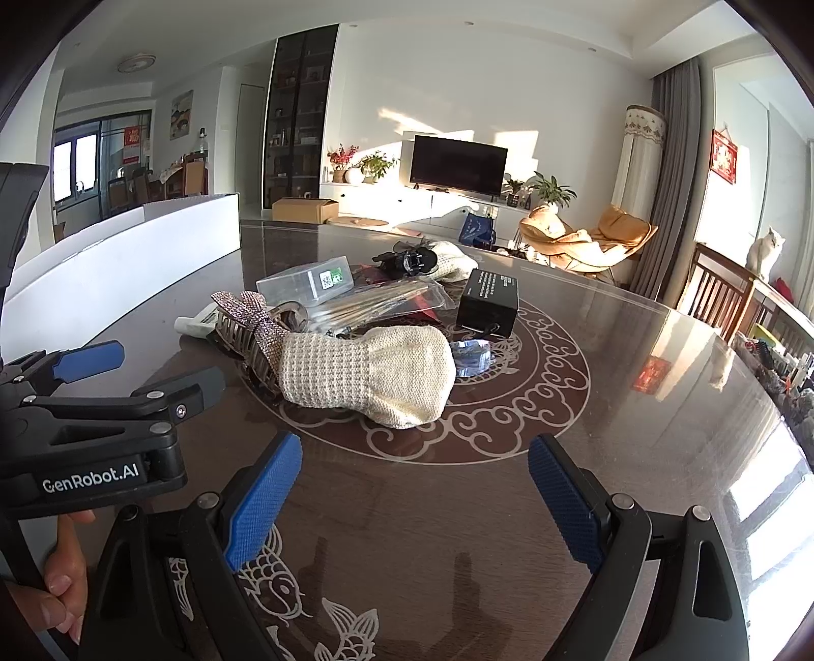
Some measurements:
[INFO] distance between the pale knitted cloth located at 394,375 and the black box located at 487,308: 16.1 cm.
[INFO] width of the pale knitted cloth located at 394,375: 4.7 cm.
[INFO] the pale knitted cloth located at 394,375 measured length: 10.1 cm.
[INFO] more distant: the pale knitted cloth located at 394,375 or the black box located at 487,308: The black box.
